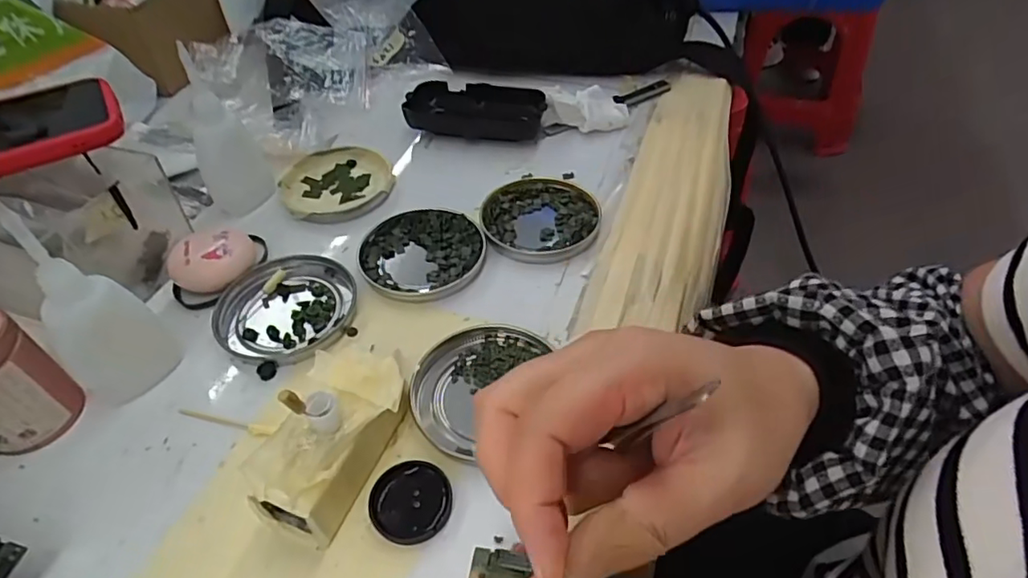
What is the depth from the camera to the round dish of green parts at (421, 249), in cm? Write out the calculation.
Opposite edges: (358, 253), (486, 253)
True span across the line of sight ≈ 8.2 cm
Apparent span = 486 - 358 = 128 px
Focal length ≈ 580 px
Depth = focal length * true span / apparent span = 580 * 8.2 / 128 = 37.2 cm
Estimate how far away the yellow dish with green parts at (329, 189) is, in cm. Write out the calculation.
Opposite edges: (280, 198), (392, 172)
True span across the line of sight ≈ 8.5 cm
Apparent span = sqrt((392 - 280)^2 + (198 - 172)^2) = 115 px
Depth = focal length * true span / apparent span = 580 * 8.5 / 115 = 42.9 cm
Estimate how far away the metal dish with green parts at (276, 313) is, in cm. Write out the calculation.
Opposite edges: (213, 309), (356, 309)
True span across the line of sight ≈ 8.4 cm
Apparent span = 356 - 213 = 143 px
Depth = focal length * true span / apparent span = 580 * 8.4 / 143 = 34.1 cm
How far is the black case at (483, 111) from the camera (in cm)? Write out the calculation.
Opposite edges: (401, 107), (542, 115)
True span across the line of sight ≈ 11.5 cm
Apparent span = sqrt((542 - 401)^2 + (115 - 107)^2) = 141 px
Depth = focal length * true span / apparent span = 580 * 11.5 / 141 = 47.3 cm
